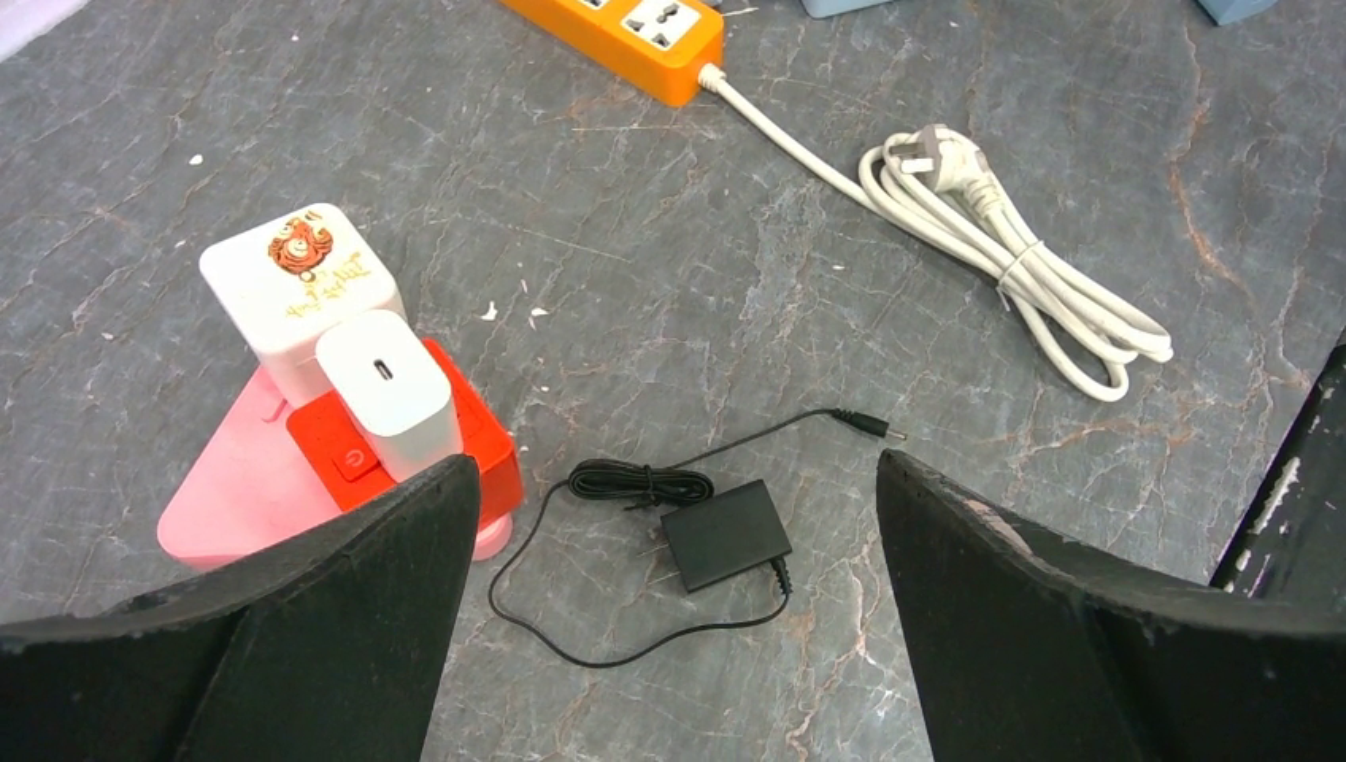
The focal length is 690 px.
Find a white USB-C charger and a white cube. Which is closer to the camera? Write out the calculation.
White USB-C charger: at (386, 373), depth ≈ 20.5 cm
White cube: at (302, 286), depth ≈ 26.0 cm
Compare the depths: 20.5 < 26.0
Answer: white USB-C charger
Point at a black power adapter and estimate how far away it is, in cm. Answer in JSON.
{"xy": [726, 532], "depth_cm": 29.3}
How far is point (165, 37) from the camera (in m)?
0.418
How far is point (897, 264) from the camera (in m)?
0.364
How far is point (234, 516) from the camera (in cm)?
27.4
